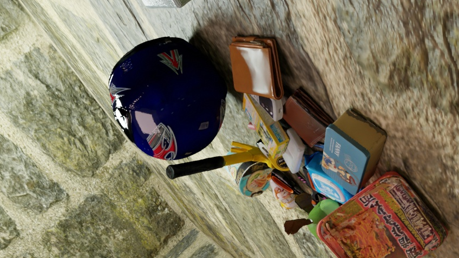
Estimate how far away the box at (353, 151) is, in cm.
85.0
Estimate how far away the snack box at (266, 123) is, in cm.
104.5
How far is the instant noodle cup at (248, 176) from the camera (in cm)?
135.3
